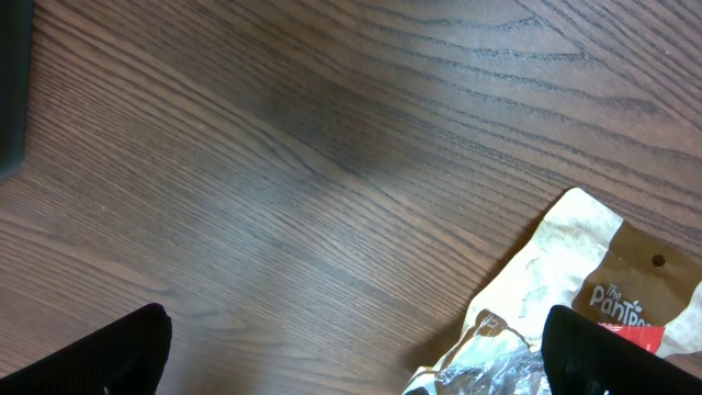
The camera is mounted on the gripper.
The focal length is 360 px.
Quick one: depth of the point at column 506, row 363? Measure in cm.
26.0 cm

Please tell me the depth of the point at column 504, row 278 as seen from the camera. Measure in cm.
24.3 cm

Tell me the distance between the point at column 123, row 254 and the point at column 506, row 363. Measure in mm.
297 mm

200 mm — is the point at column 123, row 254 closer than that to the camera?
no

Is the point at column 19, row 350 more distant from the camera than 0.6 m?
no

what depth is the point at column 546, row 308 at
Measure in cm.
24.0 cm

